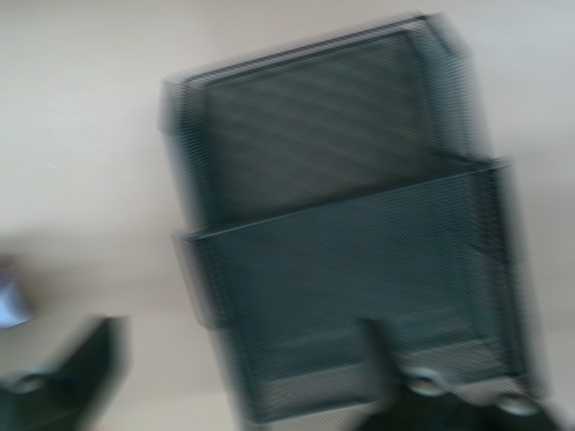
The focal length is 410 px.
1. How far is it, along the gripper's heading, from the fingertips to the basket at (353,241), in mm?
300 millimetres
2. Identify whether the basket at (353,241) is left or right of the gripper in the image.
right
